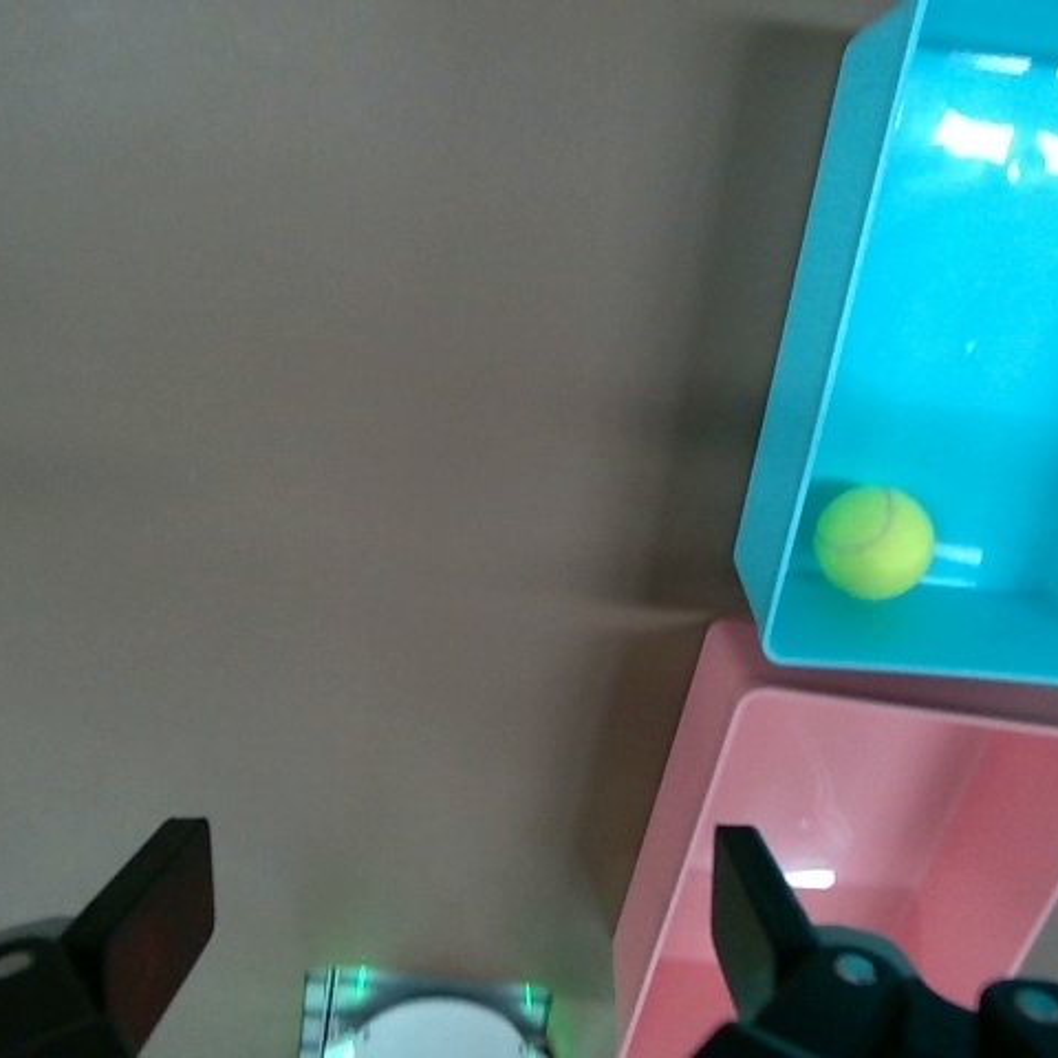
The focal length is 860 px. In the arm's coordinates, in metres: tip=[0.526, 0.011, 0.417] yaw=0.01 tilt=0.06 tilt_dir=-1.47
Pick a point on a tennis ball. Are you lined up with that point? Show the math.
Tennis ball: pixel (873, 541)
Going straight down, the gripper lands at: (498, 526)
Offset right in the image ≈ 0.204 m
Offset up in the image ≈ 0.000 m
Image right, in the arm's axes = (cos(yaw), sin(yaw)) = (cos(0.01), sin(0.01)) = (1.000, 0.010)
Image up, in the arm's axes = (-sin(yaw), cos(yaw)) = (-0.010, 1.000)
Move = offset right * image right + offset up * image up = 0.204 * (1.000, 0.010) + 0.000 * (-0.010, 1.000) = (0.204, 0.002) m
Goal = tip + move = (0.526, 0.011) + (0.204, 0.002) = (0.730, 0.013) m
Length of the move = sqrt(0.204^2 + 0.002^2) = 0.204 m
Lined up (within 0.02 m)? 0.204 >= 0.02, so no
